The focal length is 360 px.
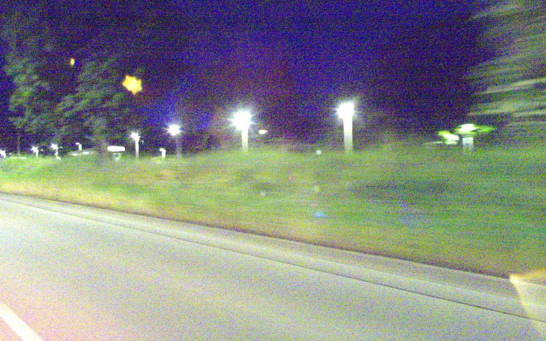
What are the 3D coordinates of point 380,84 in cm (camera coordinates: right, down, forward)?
(867, -676, 2906)

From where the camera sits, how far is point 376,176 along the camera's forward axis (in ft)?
24.9

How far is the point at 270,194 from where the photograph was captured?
8630mm

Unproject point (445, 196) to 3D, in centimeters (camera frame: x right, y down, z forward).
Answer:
(286, 41, 605)

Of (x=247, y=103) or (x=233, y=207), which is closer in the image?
(x=233, y=207)

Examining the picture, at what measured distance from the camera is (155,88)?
1538cm

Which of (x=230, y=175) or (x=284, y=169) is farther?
(x=230, y=175)

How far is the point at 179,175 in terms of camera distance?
488 inches

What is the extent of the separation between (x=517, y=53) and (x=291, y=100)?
30.8 m

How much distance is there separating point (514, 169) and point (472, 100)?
65.7ft

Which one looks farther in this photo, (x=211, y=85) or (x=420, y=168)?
(x=211, y=85)

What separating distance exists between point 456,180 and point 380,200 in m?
1.37

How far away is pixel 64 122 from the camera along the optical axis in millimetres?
19017

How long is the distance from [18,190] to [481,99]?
26622mm

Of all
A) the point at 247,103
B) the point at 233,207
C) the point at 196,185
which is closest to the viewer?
the point at 233,207

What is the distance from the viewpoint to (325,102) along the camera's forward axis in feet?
109

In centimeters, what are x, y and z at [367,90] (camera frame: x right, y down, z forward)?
(756, -619, 2875)

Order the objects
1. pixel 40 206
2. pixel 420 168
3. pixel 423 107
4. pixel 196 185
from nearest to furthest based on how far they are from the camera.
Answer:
pixel 420 168 < pixel 196 185 < pixel 40 206 < pixel 423 107

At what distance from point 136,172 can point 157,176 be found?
1.94 metres

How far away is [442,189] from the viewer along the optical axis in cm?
637

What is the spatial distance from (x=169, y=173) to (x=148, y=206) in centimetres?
353

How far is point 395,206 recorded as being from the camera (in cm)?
661

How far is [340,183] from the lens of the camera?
7906mm
